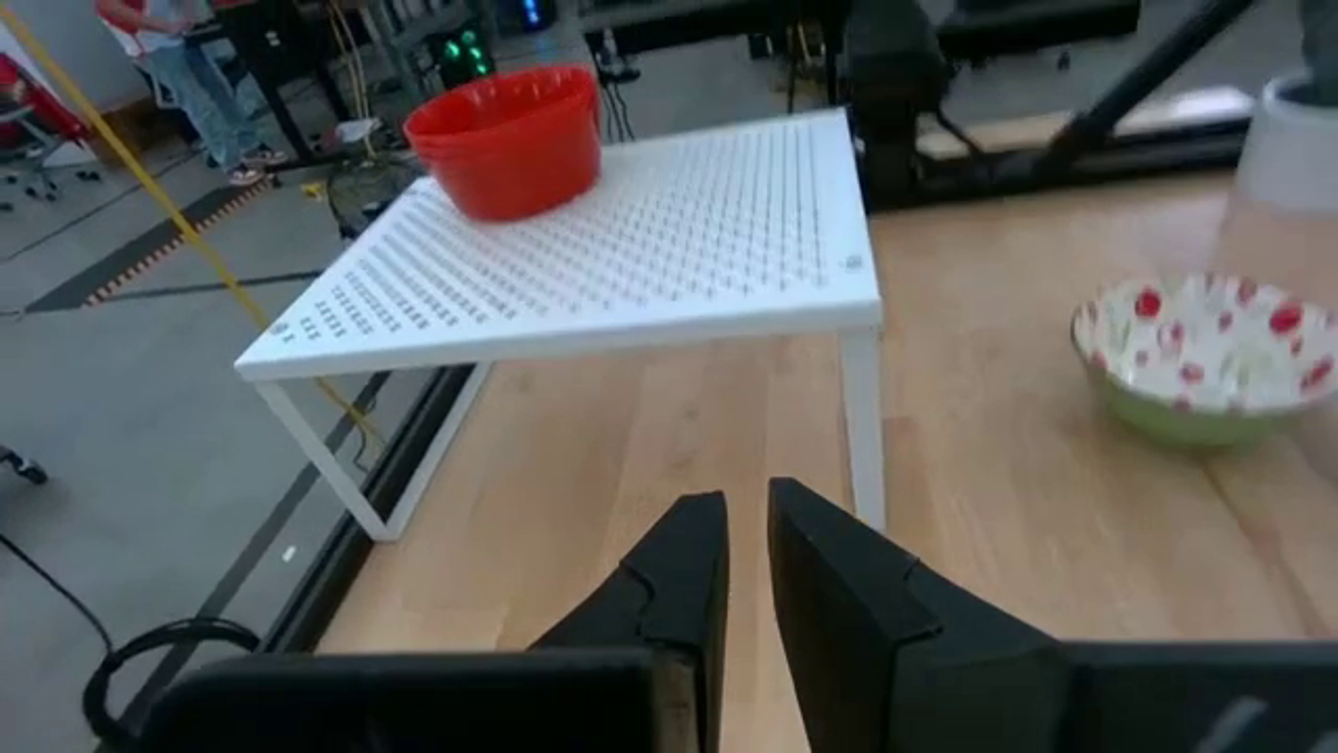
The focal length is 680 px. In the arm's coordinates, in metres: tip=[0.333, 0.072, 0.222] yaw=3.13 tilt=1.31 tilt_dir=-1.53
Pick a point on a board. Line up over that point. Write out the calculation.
Board: at (626, 231)
Going straight down, the gripper lands: below the picture
Gap right in the picture ≈ -0.049 m
Gap up in the picture ≈ 0.271 m
Picture right, in the arm's axes = (cos(yaw), sin(yaw)) = (cos(3.13), sin(3.13)) = (-1.000, 0.012)
Picture up, in the arm's axes = (-sin(yaw), cos(yaw)) = (-0.012, -1.000)
Move = gap right × picture right + gap up × picture up = -0.049 × (-1.000, 0.012) + 0.271 × (-0.012, -1.000) = (0.046, -0.272) m
New position = tip + move = (0.333, 0.072) + (0.046, -0.272) = (0.379, -0.200) m
Length of the move = √(0.046² + (-0.272)²) = 0.276 m
Lined up already (within 0.02 m)? 0.276 ≥ 0.02, so no
